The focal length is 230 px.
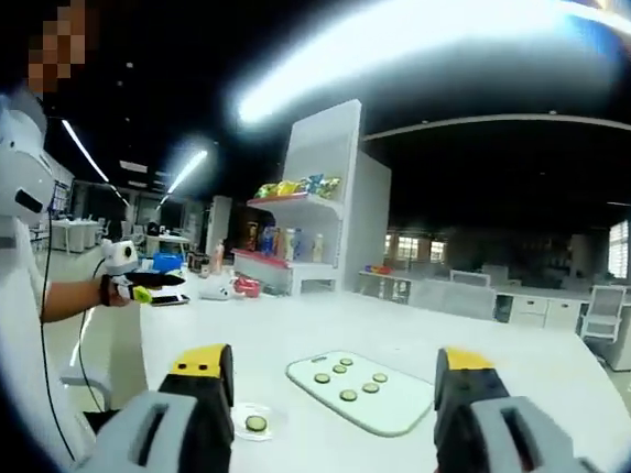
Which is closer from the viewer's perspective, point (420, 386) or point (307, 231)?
point (420, 386)

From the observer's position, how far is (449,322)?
2.676 feet

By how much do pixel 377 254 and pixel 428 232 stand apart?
49.17 inches

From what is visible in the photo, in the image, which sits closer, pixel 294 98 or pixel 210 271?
pixel 210 271

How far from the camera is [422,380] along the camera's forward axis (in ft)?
1.264

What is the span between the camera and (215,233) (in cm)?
654.6

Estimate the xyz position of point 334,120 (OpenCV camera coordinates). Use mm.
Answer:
(123, -857, 1556)

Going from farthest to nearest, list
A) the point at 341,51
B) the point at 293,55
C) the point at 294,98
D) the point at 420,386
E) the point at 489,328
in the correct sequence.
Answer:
the point at 294,98 → the point at 293,55 → the point at 341,51 → the point at 489,328 → the point at 420,386

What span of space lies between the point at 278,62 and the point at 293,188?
1648mm

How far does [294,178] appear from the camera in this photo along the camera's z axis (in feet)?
5.837

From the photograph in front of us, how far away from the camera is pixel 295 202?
52.33 inches

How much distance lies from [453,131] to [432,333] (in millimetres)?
2959

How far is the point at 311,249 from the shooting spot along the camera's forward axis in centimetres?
142.4

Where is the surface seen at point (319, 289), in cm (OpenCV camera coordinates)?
(2.4, 32.3, 138.2)

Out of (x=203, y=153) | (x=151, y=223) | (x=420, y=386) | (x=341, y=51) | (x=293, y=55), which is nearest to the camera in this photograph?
(x=420, y=386)

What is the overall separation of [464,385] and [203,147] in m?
4.978

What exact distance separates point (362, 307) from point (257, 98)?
8.362 feet

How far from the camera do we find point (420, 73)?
1798 mm

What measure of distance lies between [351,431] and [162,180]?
278.66 inches

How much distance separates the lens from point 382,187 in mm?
3769

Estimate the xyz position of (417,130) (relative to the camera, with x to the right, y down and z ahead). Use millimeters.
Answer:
(1296, -1389, 2566)

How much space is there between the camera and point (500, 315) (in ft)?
5.717

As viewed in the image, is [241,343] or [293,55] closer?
[241,343]
